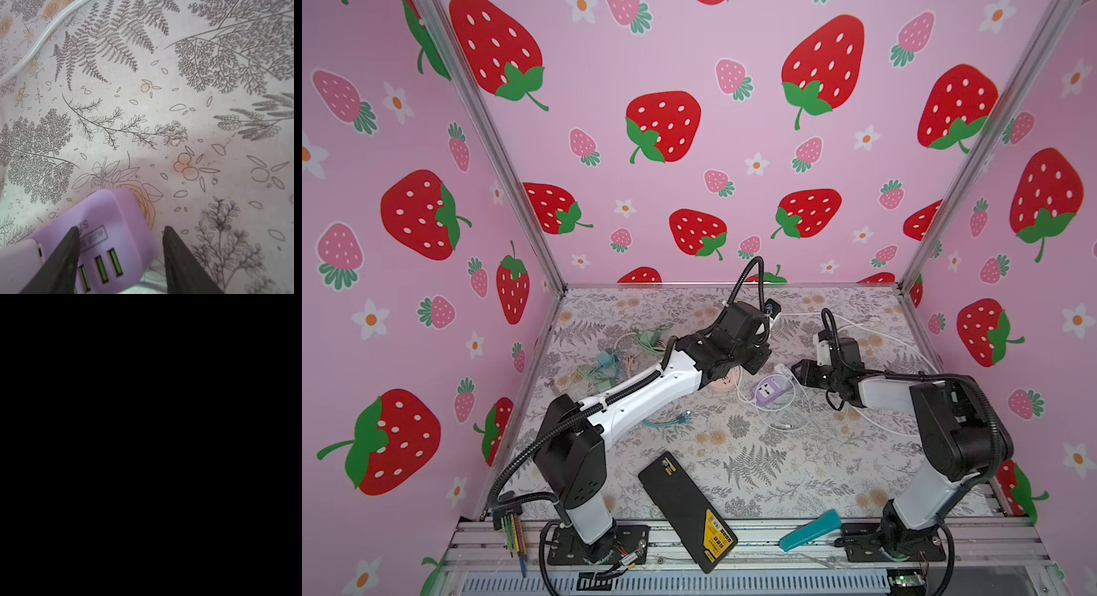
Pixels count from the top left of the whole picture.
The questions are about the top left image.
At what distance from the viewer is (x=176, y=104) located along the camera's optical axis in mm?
127

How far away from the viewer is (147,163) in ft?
0.41

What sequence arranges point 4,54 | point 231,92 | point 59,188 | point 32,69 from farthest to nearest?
point 4,54 > point 32,69 > point 59,188 > point 231,92

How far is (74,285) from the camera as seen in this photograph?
8.1cm

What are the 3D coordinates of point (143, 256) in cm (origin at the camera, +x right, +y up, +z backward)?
(-0.2, -5.3, -8.8)

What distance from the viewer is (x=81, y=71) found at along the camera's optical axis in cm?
16.1

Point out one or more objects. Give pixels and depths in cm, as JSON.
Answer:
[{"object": "purple socket block", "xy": [113, 206], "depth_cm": 9.2}]

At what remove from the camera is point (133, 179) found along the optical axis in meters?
0.12

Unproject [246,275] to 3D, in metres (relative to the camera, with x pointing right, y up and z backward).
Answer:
(0.051, -0.064, -0.099)

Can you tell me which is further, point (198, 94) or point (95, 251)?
point (198, 94)

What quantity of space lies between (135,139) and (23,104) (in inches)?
6.04

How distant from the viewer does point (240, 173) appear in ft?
0.36

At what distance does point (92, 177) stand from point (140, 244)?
0.216 ft

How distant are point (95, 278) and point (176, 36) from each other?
6.53 inches

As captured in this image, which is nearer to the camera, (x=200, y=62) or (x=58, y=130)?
(x=200, y=62)

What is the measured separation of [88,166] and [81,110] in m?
0.05

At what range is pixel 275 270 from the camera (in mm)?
96

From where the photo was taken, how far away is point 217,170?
11.2 cm
